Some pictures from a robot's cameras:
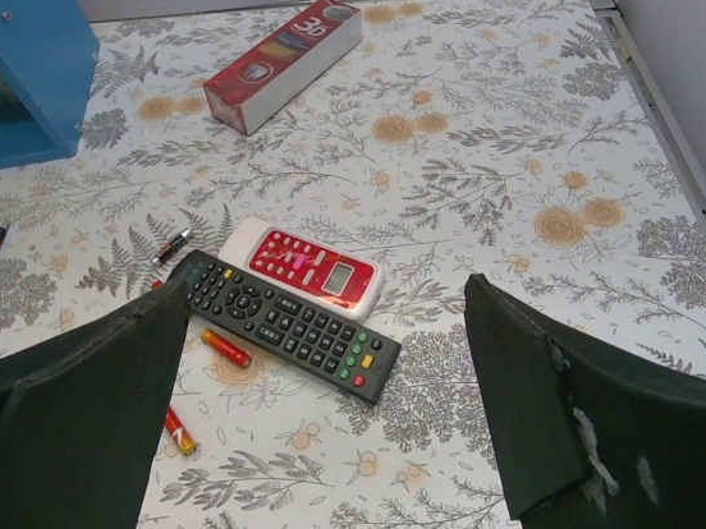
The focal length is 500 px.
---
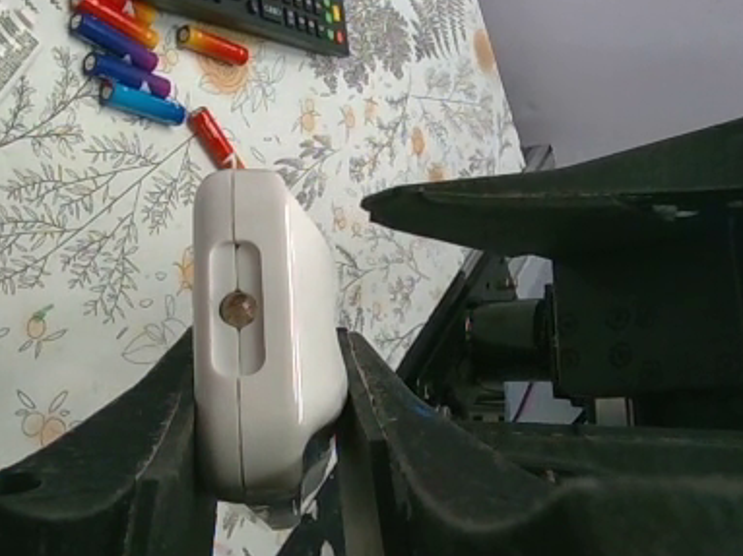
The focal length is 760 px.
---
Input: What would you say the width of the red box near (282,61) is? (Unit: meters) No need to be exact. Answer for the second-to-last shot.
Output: 0.07
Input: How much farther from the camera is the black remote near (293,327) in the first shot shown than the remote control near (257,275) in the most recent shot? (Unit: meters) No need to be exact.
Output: 0.26
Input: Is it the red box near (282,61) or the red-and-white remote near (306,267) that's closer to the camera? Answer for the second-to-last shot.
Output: red-and-white remote
